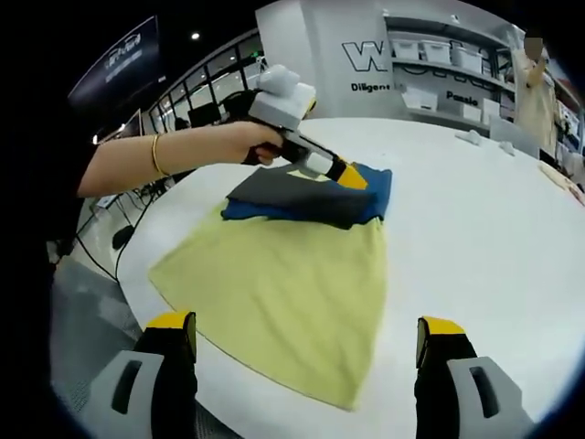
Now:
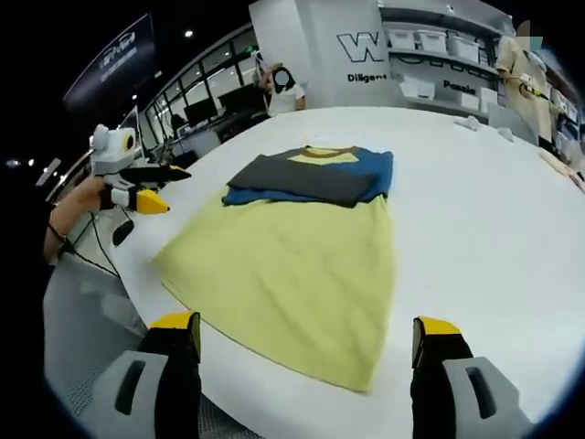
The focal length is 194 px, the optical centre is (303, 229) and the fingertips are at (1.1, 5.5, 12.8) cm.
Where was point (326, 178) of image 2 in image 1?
[324, 197]
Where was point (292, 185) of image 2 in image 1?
[291, 202]
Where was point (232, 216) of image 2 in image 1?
[231, 231]
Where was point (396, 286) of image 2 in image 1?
[386, 309]
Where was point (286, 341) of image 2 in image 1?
[279, 358]
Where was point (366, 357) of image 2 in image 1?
[353, 377]
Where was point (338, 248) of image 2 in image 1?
[332, 270]
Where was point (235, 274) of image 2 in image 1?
[232, 291]
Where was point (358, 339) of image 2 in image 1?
[347, 359]
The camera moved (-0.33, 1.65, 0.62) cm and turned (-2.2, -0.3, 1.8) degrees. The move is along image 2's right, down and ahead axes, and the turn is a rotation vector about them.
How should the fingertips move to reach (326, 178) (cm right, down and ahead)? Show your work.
Same point in image 1: (324, 197)
Lens distortion: small
Corrected for the turn = (324, 197) rotated by (2.2, 0.3, -1.8) degrees = (324, 189)
Disparity in y = 189 − 178 = 11 px
Pixels from centre = 189 − 229 = -40 px
Depth = (focal length × move down − pixels from centre × move ahead) / disparity = (194 × 1.65 − (-40) × 0.62) / 11 = (320.1 − (-24.8)) / 11 = 344.9 / 11 = 31.4 cm
Right of the camera ≈ 3.9 cm
Down from the camera ≈ -8.5 cm
Offset = (right, down, depth) − fingertips = (3.9, -8.5, 31.4) − (1.1, 5.5, 12.8) = (2.8, -14.0, 18.6) cm
Would the fingertips close on that exact spot? no
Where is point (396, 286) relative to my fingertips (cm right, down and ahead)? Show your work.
Same point in image 1: (386, 309)
Lens distortion: too large to triangulate
Estimated depth ≈ 16.4 cm
Right of the camera ≈ 8.9 cm
Down from the camera ≈ 5.4 cm
Offset = (right, down, depth) − fingertips = (8.9, 5.4, 16.4) − (1.1, 5.5, 12.8) = (7.8, -0.1, 3.6) cm
Would the fingertips close on that exact spot? no
